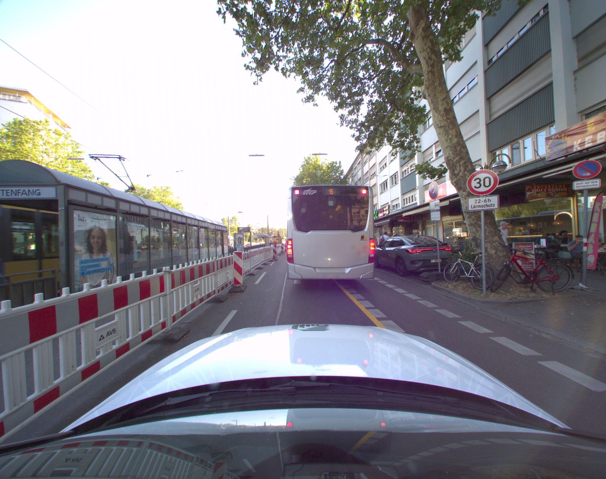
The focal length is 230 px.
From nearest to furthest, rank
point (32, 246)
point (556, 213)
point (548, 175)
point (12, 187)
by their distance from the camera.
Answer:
point (12, 187) < point (32, 246) < point (548, 175) < point (556, 213)

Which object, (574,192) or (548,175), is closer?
(548,175)

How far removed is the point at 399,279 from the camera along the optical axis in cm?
850

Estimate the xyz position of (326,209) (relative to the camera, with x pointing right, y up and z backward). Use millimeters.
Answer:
(540, 783, -6379)

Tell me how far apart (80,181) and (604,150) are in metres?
13.3

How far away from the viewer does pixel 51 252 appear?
6.42m

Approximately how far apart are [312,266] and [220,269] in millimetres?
2526

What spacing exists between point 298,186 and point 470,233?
15.6 feet

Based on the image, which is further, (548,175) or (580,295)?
(548,175)

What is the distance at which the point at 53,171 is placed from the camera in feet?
15.4

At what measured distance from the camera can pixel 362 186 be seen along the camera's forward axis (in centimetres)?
649

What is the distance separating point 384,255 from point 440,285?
13.3ft

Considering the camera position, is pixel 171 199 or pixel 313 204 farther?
pixel 171 199

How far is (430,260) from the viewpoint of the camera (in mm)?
8251

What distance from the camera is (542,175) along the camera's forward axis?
25.0 feet

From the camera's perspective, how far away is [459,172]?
5.79m

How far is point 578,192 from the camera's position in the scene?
8.39 m

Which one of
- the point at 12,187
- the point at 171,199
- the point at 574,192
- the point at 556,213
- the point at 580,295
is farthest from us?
the point at 171,199

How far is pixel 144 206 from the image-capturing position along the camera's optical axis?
7.03 meters

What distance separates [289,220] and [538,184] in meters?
9.46

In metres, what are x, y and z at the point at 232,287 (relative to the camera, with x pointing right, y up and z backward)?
(-2.27, -1.50, -6.92)

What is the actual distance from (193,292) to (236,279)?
2.57 meters

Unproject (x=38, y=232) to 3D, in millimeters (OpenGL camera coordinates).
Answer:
(-7533, 167, -6358)
